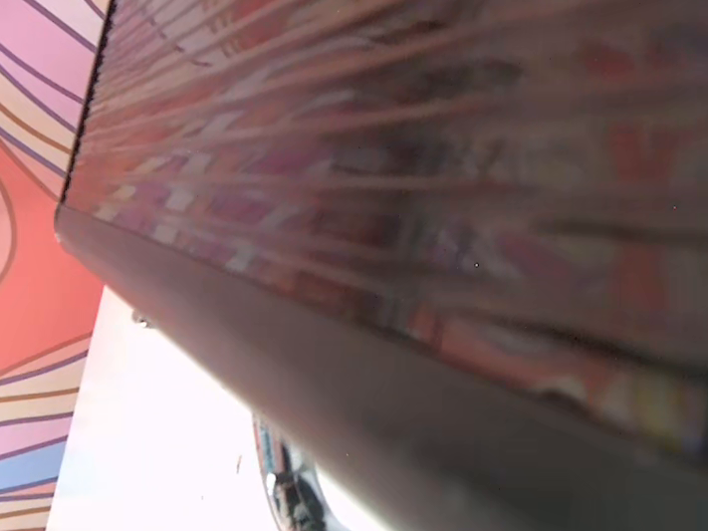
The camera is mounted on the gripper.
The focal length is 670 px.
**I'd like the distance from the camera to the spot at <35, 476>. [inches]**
23.9 in

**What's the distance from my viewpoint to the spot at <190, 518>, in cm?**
29.2 cm

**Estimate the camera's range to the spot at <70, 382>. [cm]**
60.7 cm

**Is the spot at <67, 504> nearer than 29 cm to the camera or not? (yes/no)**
no

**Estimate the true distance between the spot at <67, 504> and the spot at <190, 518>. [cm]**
23.5 cm

